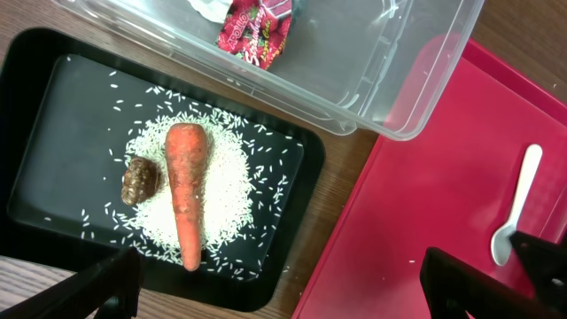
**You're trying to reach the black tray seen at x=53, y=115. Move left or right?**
Left!

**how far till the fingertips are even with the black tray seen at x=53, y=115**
Close to 0.178 meters.

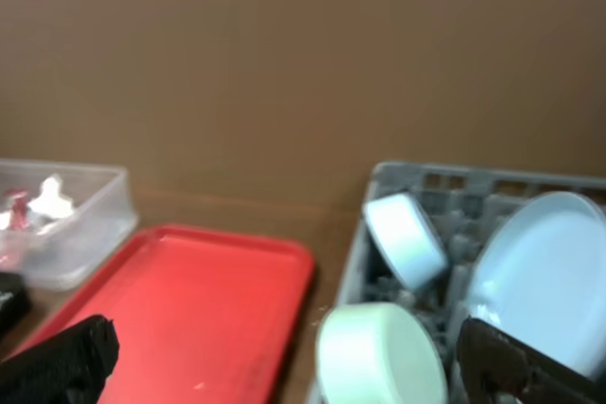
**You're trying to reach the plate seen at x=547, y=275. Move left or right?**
Right!

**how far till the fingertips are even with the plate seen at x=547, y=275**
Close to 0.198 meters.

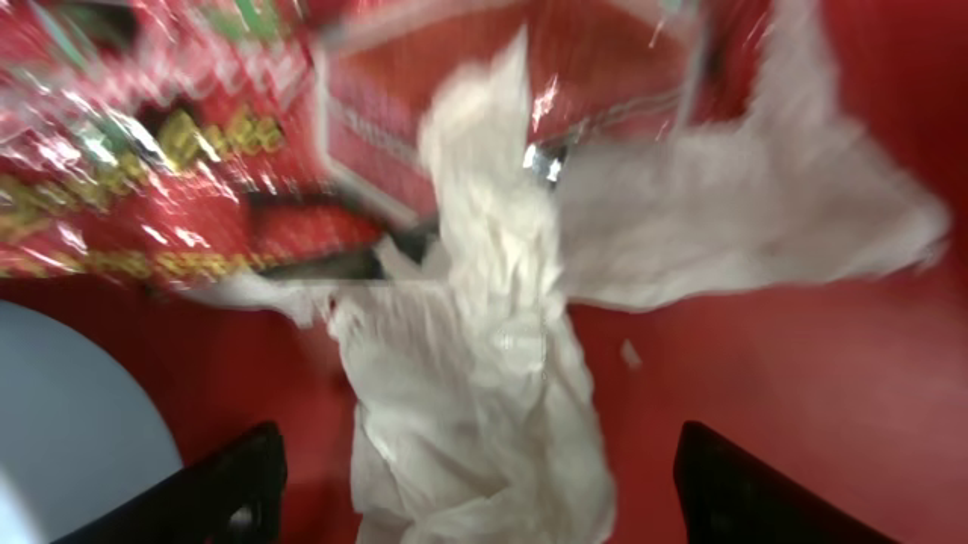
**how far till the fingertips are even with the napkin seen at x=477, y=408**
Close to 0.007 meters.

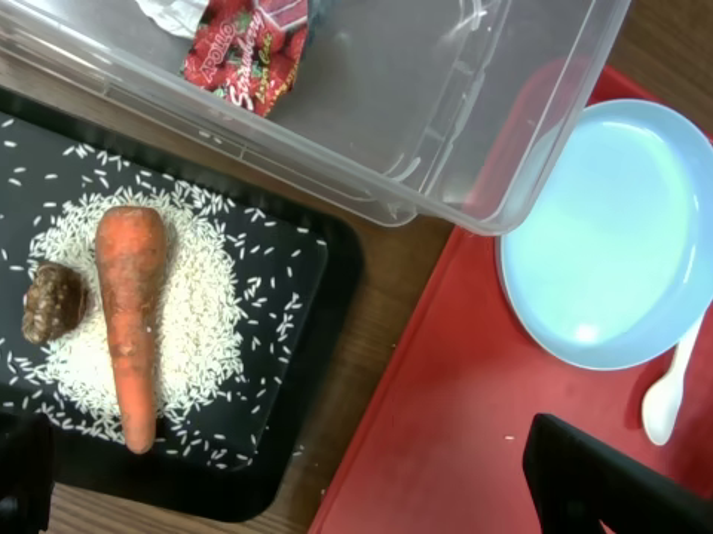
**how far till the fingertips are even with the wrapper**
Close to 0.215 meters.

